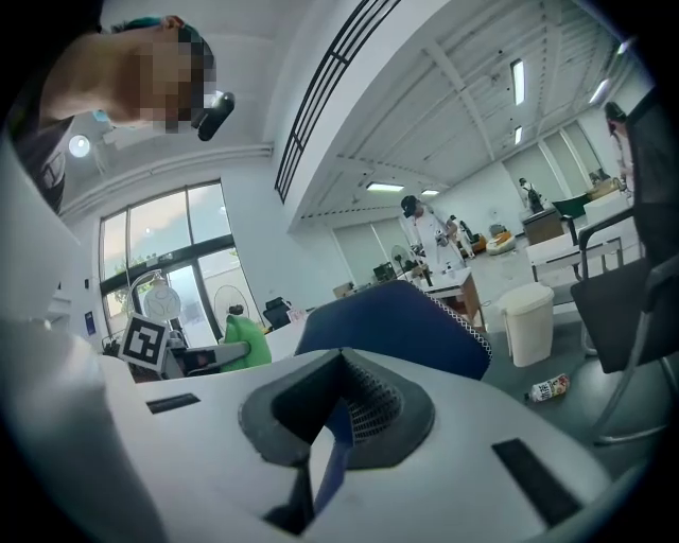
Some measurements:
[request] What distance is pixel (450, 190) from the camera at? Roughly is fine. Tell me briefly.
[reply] 15 ft or so.
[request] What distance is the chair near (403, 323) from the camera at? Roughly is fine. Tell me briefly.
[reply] 1 ft or so.
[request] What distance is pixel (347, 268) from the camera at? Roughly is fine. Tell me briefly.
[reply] 14 ft or so.
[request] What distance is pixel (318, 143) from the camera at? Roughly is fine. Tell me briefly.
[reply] 6 ft or so.
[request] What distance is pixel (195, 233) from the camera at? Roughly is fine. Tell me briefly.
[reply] 9 ft or so.
